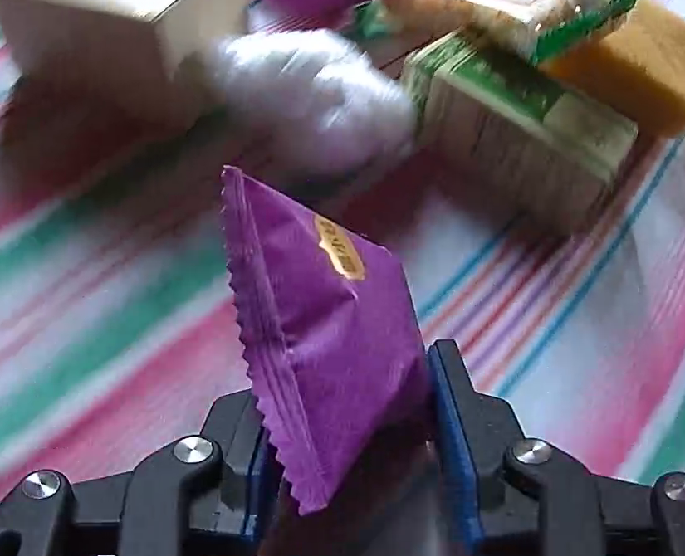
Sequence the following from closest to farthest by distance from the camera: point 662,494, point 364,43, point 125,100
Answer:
point 662,494 < point 125,100 < point 364,43

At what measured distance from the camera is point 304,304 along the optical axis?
84 mm

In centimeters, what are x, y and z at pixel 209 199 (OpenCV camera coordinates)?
(-4.2, -2.4, 15.6)

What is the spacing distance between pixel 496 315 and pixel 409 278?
2.7 cm

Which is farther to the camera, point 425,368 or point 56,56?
point 56,56

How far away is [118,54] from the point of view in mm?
144

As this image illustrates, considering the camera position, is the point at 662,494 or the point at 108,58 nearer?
the point at 662,494

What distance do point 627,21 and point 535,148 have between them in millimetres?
84

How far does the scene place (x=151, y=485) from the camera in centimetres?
7.2

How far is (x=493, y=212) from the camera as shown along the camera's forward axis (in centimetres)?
15.8

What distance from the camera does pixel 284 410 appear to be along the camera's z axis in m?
0.077

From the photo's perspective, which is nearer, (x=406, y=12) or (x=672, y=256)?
(x=672, y=256)

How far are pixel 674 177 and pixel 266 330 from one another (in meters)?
0.176

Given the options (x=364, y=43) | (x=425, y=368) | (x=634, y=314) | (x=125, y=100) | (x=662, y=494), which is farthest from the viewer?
(x=364, y=43)

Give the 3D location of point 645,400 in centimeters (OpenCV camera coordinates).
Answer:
(8.9, 3.9, 13.0)

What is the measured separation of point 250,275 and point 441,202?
95 mm

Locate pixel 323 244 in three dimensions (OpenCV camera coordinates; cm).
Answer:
(-0.3, -0.6, 9.2)

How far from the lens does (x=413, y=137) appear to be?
0.169 metres

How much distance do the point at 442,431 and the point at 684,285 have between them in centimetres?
11.4

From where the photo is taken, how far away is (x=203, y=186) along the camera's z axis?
158mm

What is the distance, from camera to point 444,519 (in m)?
0.116

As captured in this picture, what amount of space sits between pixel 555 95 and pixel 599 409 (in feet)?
0.318

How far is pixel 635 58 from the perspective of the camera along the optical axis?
152mm
